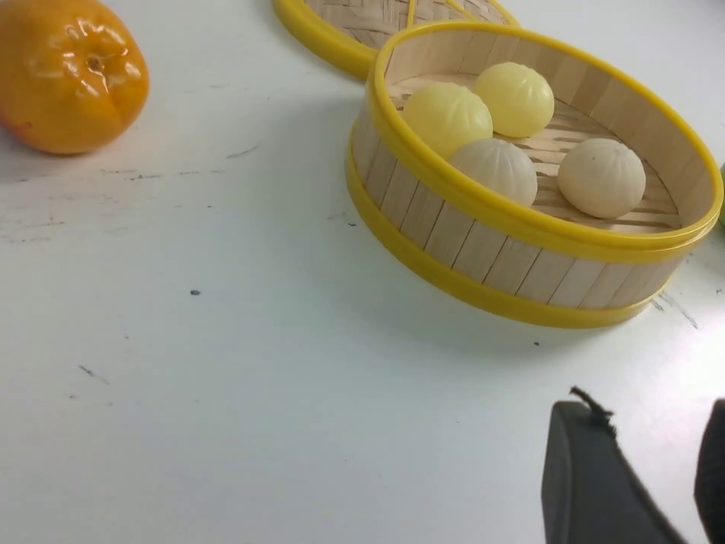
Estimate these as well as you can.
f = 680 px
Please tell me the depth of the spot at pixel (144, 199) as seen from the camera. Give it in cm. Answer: Along the camera's viewing axis, the spot at pixel (144, 199) is 36.0 centimetres out.
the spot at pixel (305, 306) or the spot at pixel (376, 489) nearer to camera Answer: Looking at the spot at pixel (305, 306) and the spot at pixel (376, 489), the camera sits closer to the spot at pixel (376, 489).
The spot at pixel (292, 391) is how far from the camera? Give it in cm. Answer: The estimated depth of the spot at pixel (292, 391) from the camera is 30.0 centimetres.
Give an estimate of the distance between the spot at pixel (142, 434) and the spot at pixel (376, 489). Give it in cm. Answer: In the real scene, the spot at pixel (142, 434) and the spot at pixel (376, 489) are separated by 9.5 centimetres, point to point.
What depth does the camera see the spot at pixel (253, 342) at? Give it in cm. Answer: The distance from the camera to the spot at pixel (253, 342) comes out to 31.3 centimetres.
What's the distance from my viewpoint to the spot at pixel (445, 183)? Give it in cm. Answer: From the viewpoint of this photo, the spot at pixel (445, 183) is 33.6 centimetres away.
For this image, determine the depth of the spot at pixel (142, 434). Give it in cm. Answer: In camera coordinates, the spot at pixel (142, 434) has a depth of 26.8 centimetres.
